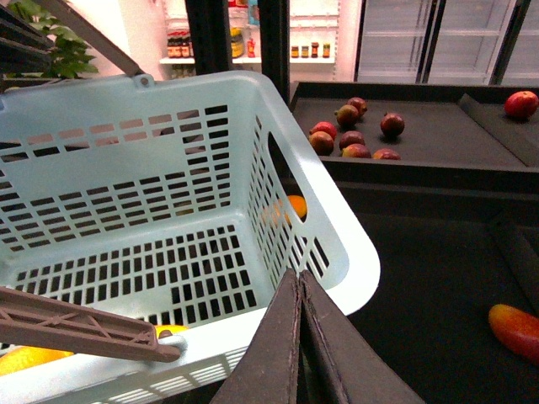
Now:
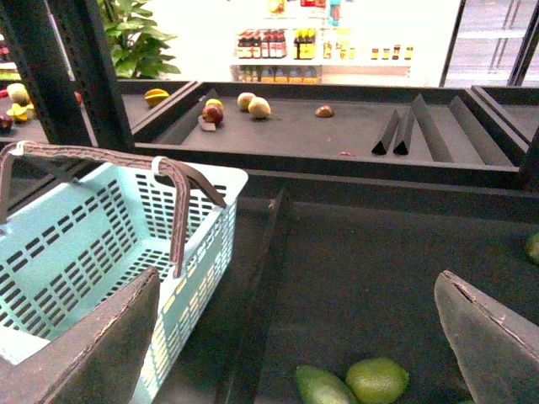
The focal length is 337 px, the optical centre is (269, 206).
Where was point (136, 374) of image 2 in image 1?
on the gripper
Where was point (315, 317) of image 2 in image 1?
hidden
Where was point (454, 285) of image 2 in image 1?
on the gripper
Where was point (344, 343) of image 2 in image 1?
hidden
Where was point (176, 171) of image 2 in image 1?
moved
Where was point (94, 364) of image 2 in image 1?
on the gripper
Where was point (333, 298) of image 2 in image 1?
hidden
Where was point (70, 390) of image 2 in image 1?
on the gripper
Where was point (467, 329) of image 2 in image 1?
on the gripper
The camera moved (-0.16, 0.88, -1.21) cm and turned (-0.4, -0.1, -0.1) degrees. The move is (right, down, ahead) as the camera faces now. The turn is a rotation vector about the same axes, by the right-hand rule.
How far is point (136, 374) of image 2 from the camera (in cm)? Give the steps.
In image 1: it moves with the camera, so can't triangulate
Estimated depth ≈ 8.6 cm
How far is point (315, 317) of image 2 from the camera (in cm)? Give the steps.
In image 1: hidden, so can't triangulate
Estimated depth ≈ 56.3 cm
